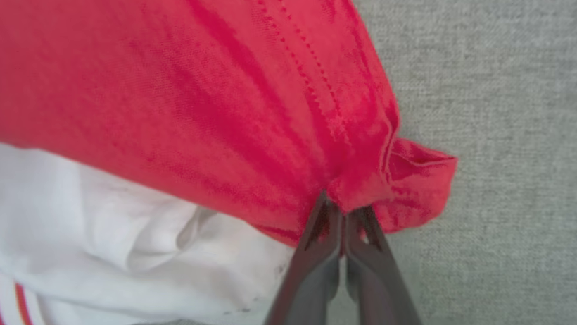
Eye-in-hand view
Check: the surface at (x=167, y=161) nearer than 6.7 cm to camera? Nope.
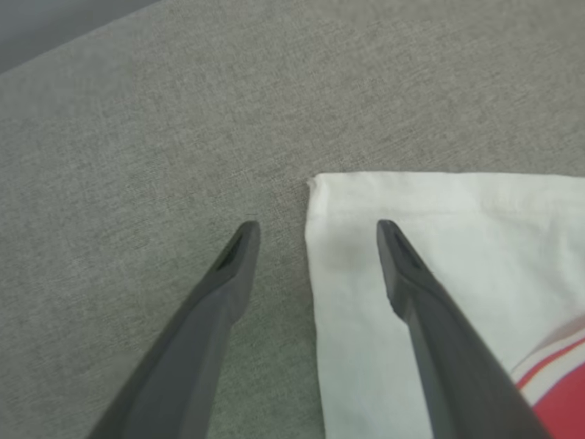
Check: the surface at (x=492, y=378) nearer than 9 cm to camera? Yep.
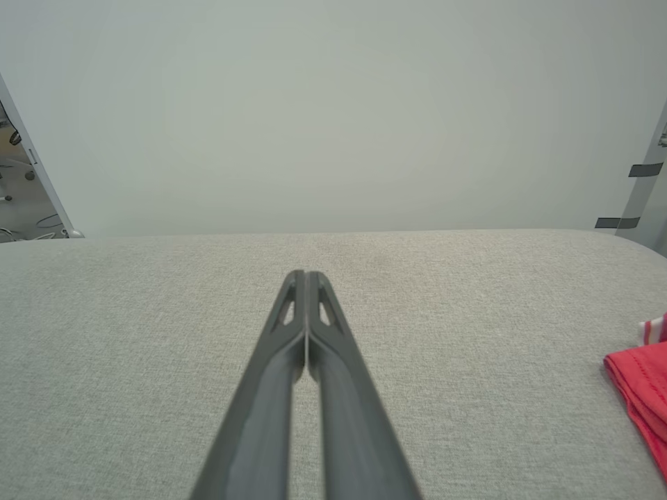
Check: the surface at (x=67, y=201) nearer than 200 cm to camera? Yep.
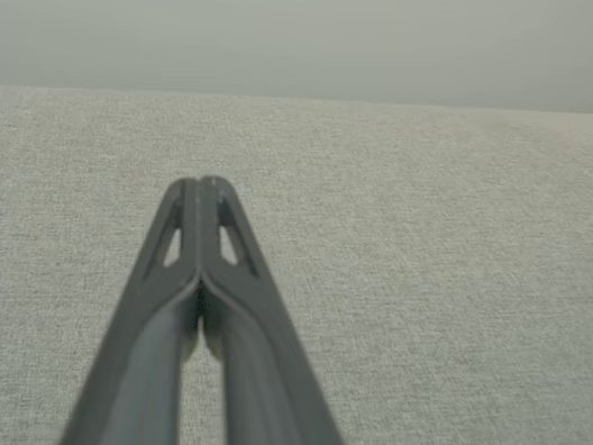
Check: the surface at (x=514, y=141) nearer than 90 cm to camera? Yep.
